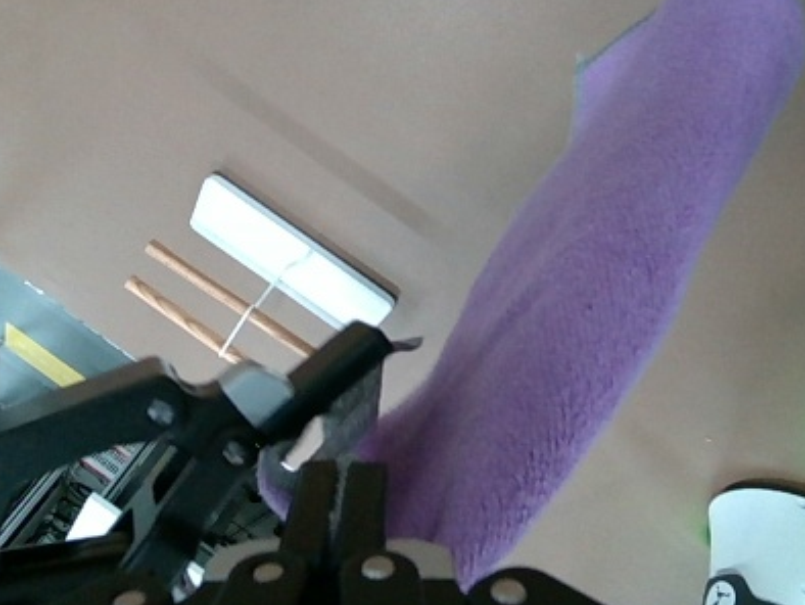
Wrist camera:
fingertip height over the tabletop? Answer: 42.1 cm
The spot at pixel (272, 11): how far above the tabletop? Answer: 0.0 cm
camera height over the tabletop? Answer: 48.1 cm
